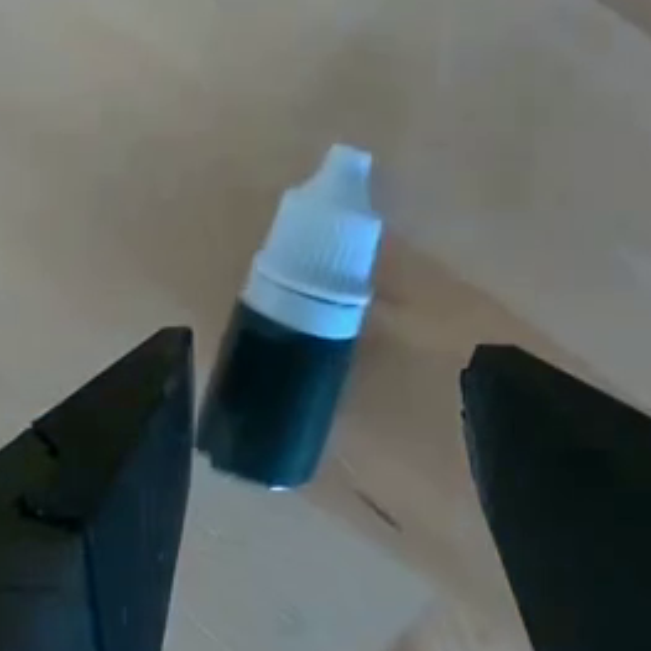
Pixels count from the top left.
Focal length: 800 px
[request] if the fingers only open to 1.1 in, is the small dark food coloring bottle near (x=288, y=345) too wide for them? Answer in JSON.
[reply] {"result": false}
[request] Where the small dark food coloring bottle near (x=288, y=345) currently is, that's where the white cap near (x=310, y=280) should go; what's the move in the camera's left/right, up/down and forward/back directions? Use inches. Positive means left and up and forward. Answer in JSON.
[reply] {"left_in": 0.1, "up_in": -0.4, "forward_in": 0.0}
